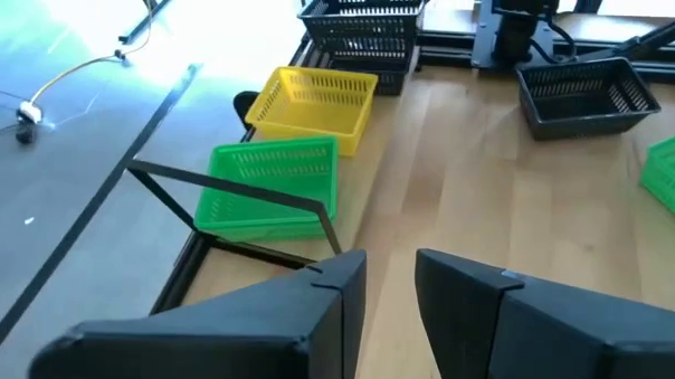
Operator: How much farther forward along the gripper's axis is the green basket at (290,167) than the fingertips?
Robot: Around 36.3 centimeters to go.
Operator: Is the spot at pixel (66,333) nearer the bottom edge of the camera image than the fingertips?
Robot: Yep.
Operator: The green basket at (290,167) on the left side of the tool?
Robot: Yep
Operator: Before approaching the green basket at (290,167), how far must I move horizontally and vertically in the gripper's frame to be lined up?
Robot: Move 10.1 centimeters left and 5.9 centimeters down.
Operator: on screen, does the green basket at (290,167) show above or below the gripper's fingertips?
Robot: In the photo, the green basket at (290,167) is above the gripper's fingertips.
